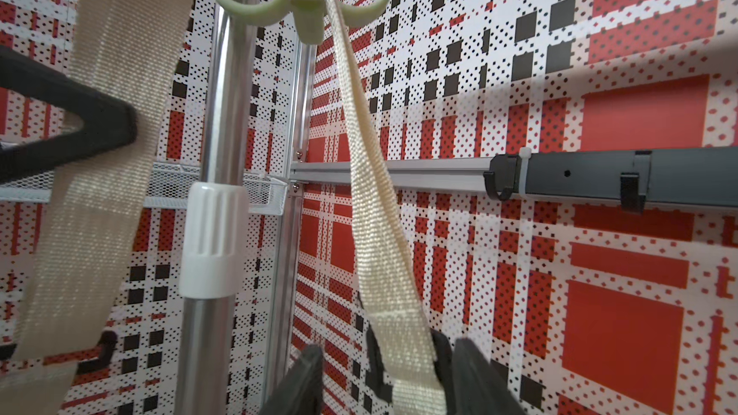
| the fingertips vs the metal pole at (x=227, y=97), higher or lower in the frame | lower |
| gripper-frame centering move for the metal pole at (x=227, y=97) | left 8.1 cm, then up 6.7 cm |
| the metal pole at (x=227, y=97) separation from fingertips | 13.7 cm |
